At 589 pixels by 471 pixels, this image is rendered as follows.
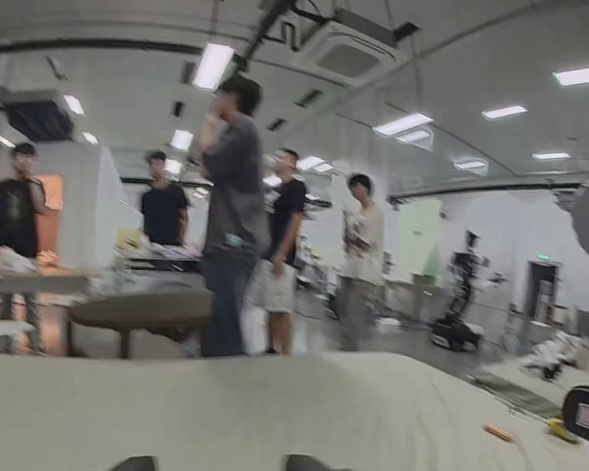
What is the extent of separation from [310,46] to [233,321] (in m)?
3.333

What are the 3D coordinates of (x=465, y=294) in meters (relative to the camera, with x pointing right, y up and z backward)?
(2.343, -0.654, -4.127)

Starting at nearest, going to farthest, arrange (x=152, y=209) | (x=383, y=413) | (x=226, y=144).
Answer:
(x=383, y=413), (x=226, y=144), (x=152, y=209)

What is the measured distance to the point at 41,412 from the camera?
424 mm

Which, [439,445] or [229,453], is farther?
[439,445]

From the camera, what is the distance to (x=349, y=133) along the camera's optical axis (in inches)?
304.57

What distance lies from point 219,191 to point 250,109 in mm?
482

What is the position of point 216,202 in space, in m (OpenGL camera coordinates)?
(-0.362, 0.164, -1.545)

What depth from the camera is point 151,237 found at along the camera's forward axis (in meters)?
2.746

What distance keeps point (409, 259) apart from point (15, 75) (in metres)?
8.412

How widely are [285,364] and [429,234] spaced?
5.096 meters

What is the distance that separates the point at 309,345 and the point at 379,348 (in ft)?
2.831

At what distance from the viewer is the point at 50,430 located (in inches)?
14.89

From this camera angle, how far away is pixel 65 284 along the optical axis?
158.0cm

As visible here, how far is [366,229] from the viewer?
276.9 cm

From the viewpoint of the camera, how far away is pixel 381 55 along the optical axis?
3492mm

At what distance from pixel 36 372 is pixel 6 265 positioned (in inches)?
59.10

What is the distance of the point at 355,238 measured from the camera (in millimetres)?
2796

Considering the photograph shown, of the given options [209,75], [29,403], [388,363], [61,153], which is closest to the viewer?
[29,403]

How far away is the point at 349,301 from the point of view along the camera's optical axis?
2664mm

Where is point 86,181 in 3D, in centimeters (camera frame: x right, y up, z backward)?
(-411.0, 132.1, -581.8)

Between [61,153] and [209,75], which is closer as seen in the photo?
[209,75]
